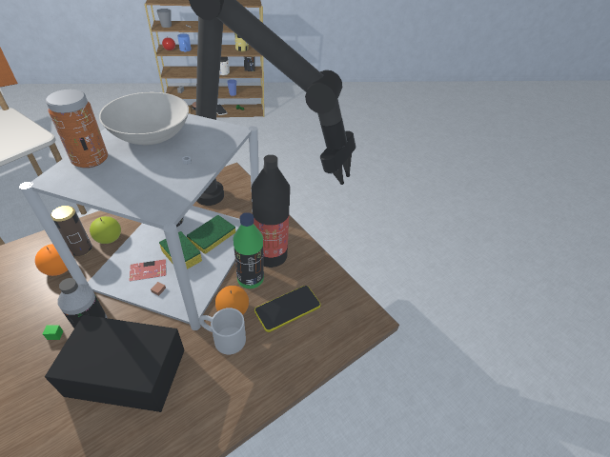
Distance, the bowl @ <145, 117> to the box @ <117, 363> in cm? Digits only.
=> 52.6
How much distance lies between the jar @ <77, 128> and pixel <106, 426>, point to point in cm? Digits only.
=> 55.0
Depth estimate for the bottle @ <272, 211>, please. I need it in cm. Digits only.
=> 87.1
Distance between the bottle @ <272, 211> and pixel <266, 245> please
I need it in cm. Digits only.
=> 11.4
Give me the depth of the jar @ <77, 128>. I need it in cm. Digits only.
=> 68.9
